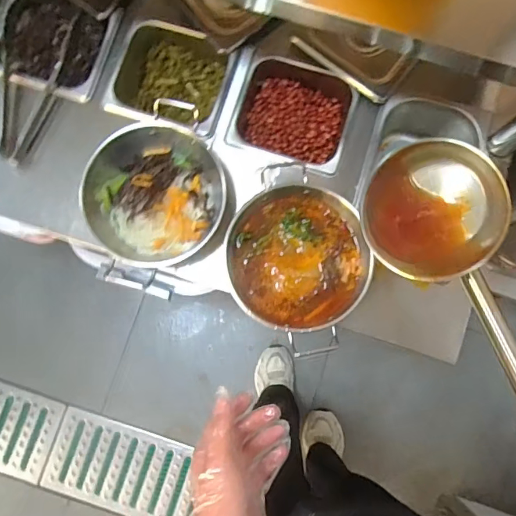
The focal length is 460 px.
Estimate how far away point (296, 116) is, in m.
0.665
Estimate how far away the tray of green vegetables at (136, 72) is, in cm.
71.5
